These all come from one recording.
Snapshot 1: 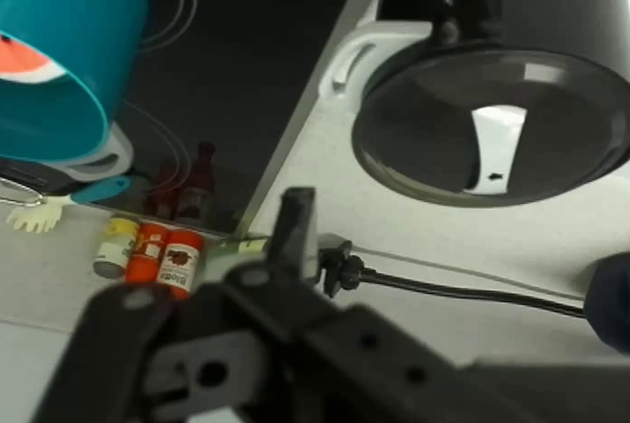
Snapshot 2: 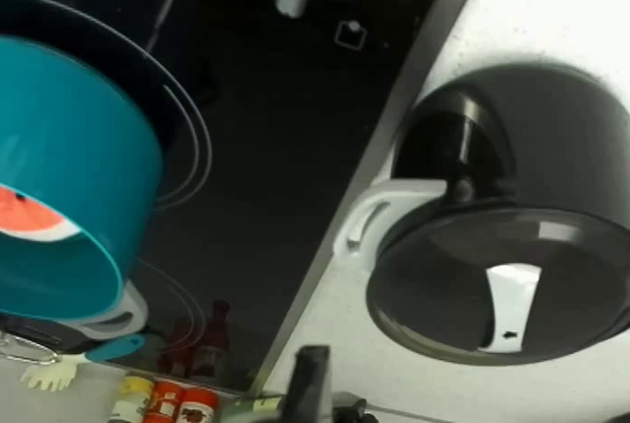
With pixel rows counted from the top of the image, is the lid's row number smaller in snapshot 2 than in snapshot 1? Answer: No
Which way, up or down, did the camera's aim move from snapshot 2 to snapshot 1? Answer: Down
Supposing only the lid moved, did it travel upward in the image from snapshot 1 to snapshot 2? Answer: No
